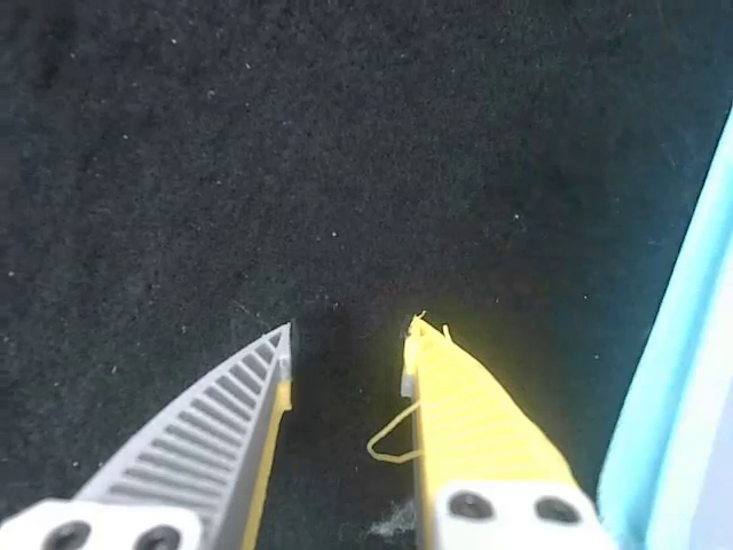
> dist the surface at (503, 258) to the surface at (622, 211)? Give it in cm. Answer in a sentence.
From the surface at (503, 258) to the surface at (622, 211) it is 4 cm.
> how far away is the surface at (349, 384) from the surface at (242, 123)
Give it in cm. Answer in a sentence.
Measured point to point, the surface at (242, 123) and the surface at (349, 384) are 7 cm apart.
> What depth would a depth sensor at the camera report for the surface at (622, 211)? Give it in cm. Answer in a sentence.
In this image, the depth of the surface at (622, 211) is roughly 15 cm.
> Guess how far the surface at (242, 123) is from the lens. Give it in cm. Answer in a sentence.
The distance between the lens and the surface at (242, 123) is 14 cm.
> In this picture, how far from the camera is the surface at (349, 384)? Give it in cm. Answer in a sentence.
Judging by eye, the surface at (349, 384) is 14 cm from the camera.
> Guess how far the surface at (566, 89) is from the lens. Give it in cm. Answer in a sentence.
From the viewpoint of this photo, the surface at (566, 89) is 15 cm away.
